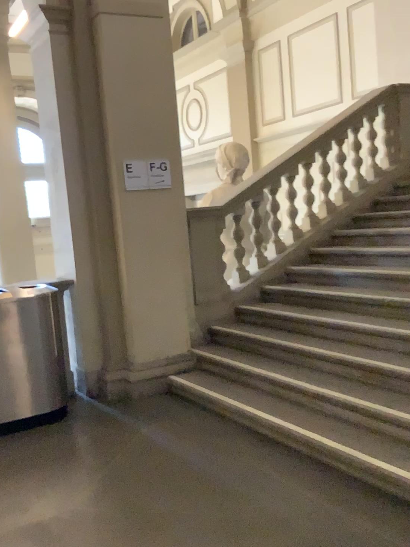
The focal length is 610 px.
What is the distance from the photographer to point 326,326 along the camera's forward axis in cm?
471

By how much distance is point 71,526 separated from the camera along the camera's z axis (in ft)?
9.55

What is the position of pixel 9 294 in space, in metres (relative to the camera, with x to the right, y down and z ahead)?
(-1.42, 0.16, 4.35)

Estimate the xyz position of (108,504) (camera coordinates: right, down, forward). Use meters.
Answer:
(-0.50, 1.20, 3.12)

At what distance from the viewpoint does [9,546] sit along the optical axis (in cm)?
277

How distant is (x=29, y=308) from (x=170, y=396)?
1387mm

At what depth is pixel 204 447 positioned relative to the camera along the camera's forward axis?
3808 mm

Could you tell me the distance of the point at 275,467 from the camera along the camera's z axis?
3.44m

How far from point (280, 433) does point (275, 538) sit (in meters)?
1.06

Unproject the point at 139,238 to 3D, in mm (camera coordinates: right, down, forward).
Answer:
(-535, -286, 4940)

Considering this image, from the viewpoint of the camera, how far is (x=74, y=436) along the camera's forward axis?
419cm

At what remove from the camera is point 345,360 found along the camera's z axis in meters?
4.16

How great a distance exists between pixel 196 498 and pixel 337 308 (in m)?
2.27

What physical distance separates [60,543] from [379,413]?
185 centimetres

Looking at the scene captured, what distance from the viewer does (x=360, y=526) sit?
2729 mm

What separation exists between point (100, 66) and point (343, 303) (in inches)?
109

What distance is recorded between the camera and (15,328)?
4.34 meters
